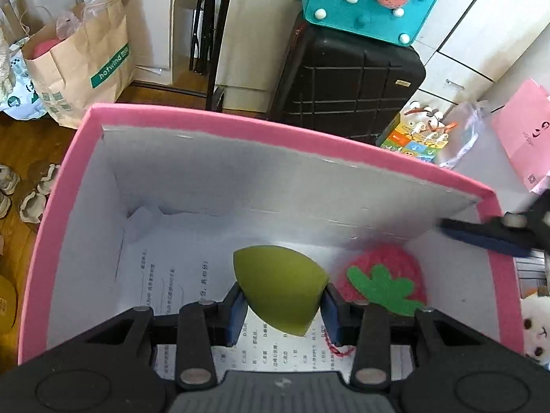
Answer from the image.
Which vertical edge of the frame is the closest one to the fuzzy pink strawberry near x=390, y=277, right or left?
right

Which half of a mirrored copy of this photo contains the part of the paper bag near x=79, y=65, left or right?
right

